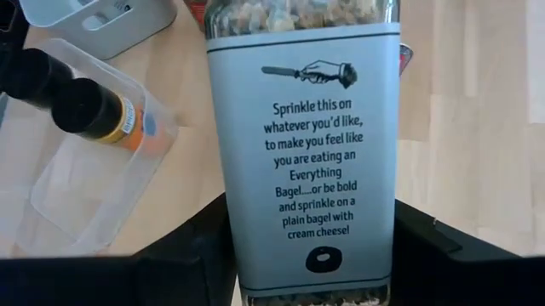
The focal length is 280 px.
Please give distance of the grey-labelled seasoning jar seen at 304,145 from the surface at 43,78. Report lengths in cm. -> 25.2
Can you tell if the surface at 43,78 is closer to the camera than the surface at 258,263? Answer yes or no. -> No
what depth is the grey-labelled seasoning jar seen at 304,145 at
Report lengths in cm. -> 6.2
